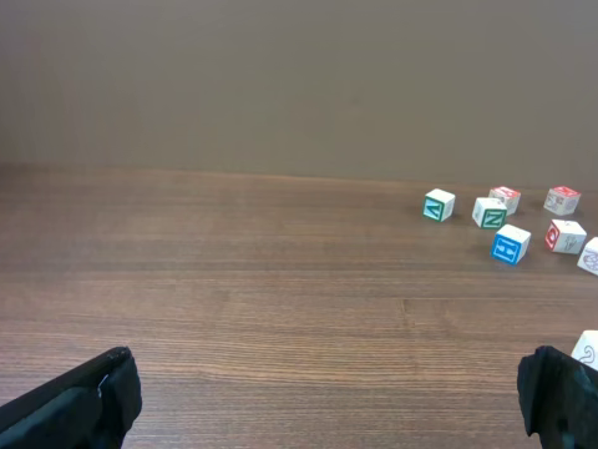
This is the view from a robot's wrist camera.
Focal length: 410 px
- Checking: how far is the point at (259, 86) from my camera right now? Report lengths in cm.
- 56.6 cm.
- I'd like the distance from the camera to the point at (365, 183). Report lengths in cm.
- 60.2 cm.
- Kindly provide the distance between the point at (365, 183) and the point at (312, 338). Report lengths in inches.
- 12.7 in.
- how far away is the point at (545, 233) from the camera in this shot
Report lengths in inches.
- 19.0 in.
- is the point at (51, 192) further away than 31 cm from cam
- Yes.
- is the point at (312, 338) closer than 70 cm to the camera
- Yes.
